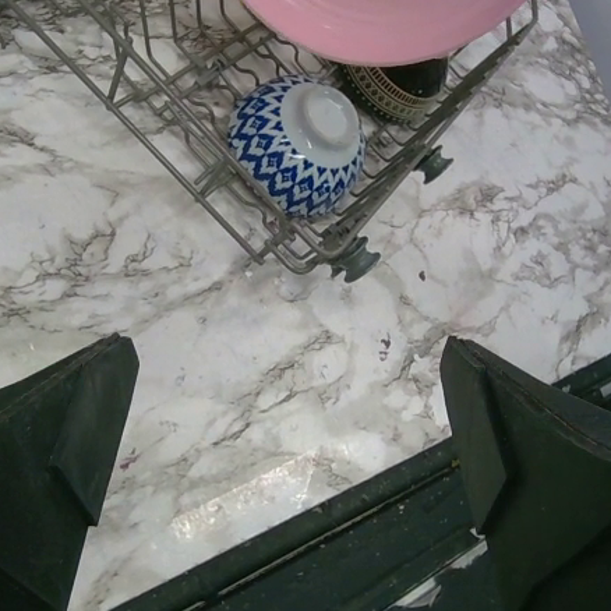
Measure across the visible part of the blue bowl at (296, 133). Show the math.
Physical span ≈ 10.1 cm
Edge pixels: (257, 89), (347, 190)
Apparent span = √((347 − 257)² + (190 − 89)²) = 135 px
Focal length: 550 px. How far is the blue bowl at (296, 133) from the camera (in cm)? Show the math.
Distance = focal length × physical span / apparent span = 550 × 10.1 / 135 = 41.1 cm
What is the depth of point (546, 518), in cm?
8.9
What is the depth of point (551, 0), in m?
0.759
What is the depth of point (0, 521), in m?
0.087
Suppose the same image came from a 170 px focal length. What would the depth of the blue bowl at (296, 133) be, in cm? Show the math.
Distance = focal length × physical span / apparent span = 170 × 10.1 / 135 = 12.7 cm
